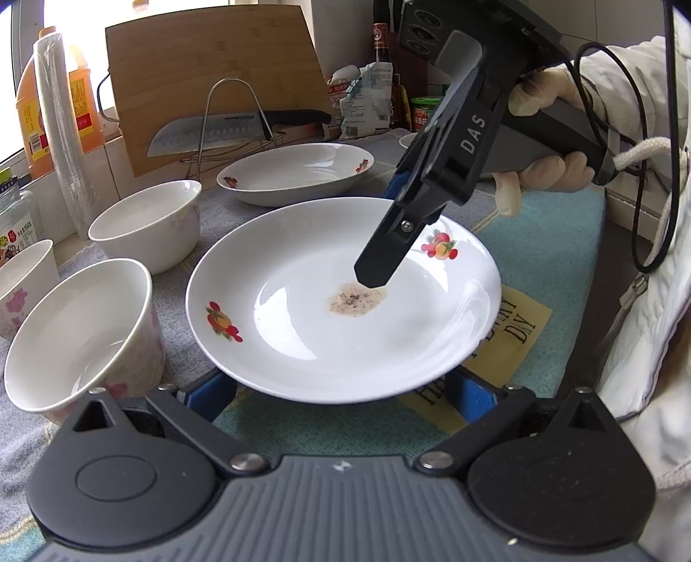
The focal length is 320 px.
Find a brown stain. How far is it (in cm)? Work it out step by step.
Position in the image: (354, 298)
Edges: (331, 295), (378, 304)
Size in the image = sqrt((378 - 331)^2 + (304 - 295)^2) = 48 px
Physical size: about 3.1 cm
Depth = focal length * physical size / size in the image = 320 * 3.1 / 48 = 20.7 cm
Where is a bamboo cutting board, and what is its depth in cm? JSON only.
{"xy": [215, 78], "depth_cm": 37.9}
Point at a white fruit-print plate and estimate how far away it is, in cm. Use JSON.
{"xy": [328, 311], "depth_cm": 19.6}
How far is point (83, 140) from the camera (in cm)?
32.6
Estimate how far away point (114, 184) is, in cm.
39.5
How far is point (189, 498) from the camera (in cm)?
4.6
